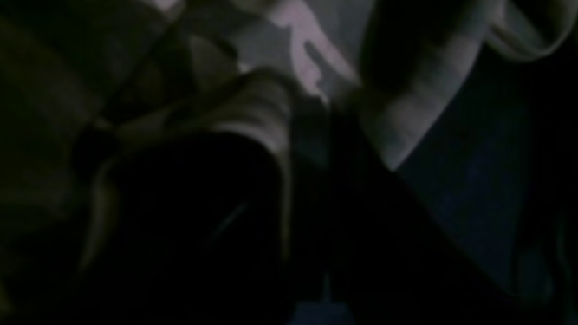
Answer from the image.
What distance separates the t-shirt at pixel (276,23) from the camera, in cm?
Roughly 12.6 centimeters.
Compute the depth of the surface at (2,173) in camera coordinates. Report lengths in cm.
It's 11.2 centimeters away.
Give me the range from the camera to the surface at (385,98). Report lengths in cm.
That's 13.3 centimeters.
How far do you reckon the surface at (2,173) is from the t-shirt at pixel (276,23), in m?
About 0.077 meters apart.
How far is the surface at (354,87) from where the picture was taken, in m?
Approximately 0.136 meters.
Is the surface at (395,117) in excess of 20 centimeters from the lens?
nope
